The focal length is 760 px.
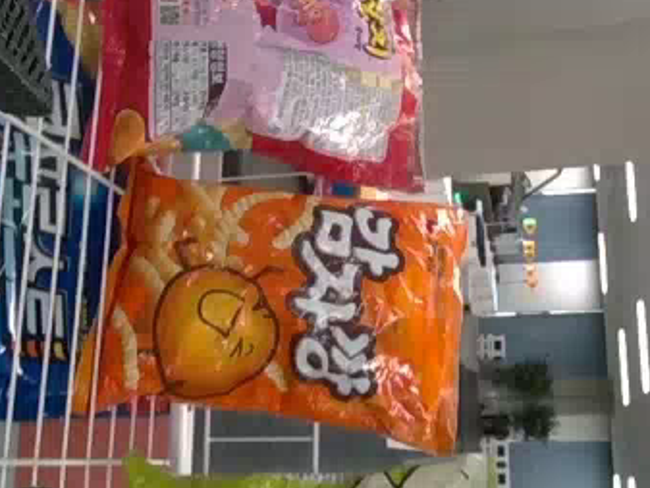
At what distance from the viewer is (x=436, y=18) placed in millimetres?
1737

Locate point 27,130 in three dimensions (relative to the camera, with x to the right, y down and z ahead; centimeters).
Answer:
(-17.7, -6.8, 46.5)

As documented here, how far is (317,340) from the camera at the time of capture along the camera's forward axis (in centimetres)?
44.2

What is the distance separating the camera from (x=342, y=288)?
0.448 meters

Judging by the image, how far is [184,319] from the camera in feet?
1.413

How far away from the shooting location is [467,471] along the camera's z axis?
0.434 metres

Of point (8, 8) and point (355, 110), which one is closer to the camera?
point (8, 8)

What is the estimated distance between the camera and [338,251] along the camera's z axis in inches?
17.95

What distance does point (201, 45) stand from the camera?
1.444 ft

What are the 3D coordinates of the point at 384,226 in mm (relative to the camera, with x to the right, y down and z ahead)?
(37, -10, 475)

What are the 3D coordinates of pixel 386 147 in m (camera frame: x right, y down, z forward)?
(0.043, -0.066, 0.527)

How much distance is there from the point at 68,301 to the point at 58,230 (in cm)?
4.4

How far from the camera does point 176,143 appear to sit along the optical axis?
0.465 meters

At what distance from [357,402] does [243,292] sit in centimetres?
9.3

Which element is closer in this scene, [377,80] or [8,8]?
[8,8]

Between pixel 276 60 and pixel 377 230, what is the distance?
117 mm

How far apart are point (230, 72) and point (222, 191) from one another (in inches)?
2.71

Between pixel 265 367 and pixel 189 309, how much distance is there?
0.056m

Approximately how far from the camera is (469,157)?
2.199 m

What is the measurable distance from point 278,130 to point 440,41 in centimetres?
135.4
